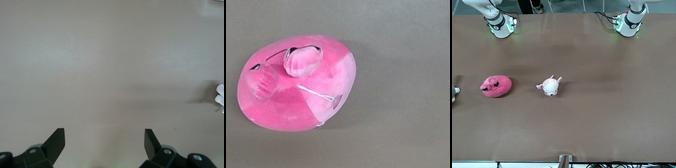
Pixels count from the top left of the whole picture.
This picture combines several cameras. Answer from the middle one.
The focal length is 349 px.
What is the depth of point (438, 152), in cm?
64.2
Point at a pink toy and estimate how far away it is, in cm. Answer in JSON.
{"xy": [297, 84], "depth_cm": 47.1}
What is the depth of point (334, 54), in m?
0.501
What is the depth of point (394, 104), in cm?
62.8
